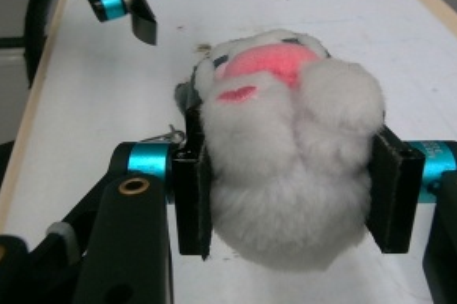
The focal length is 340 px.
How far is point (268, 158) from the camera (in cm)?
8.0
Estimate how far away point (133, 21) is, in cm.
17.4
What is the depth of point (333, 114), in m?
0.08
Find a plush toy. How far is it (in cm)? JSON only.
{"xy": [293, 103], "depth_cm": 8.8}
